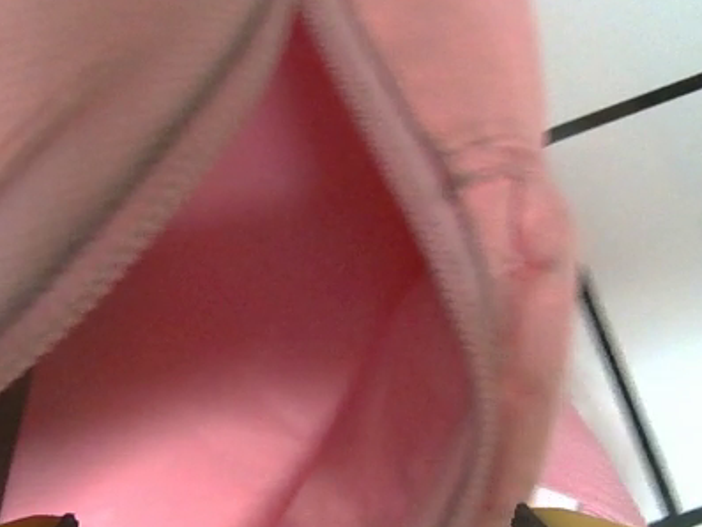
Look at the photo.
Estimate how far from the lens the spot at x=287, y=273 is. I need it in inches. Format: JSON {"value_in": 7.1}
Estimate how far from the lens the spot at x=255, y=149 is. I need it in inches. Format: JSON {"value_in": 6.9}
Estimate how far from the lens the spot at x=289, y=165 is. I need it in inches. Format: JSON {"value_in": 7.0}
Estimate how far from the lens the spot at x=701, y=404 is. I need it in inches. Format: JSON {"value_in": 7.0}
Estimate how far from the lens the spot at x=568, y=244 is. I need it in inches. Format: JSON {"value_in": 7.0}
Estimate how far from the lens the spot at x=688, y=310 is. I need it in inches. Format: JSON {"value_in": 7.1}
